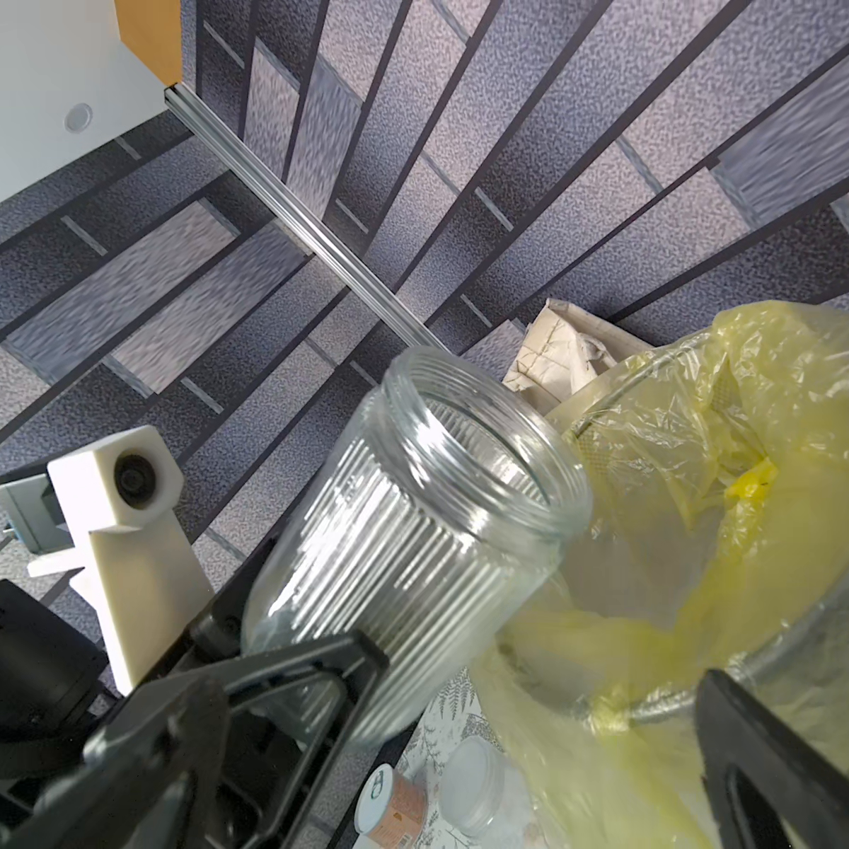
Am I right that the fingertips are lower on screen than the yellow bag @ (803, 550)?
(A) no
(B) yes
B
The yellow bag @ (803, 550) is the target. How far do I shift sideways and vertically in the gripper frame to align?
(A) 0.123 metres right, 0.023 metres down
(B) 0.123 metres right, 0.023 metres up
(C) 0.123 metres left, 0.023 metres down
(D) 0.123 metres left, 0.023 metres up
A
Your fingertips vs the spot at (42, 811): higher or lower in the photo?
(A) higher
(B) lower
A
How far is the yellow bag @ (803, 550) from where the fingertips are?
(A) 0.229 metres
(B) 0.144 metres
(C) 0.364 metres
B
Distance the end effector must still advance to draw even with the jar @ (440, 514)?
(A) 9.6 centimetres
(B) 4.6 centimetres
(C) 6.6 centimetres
B
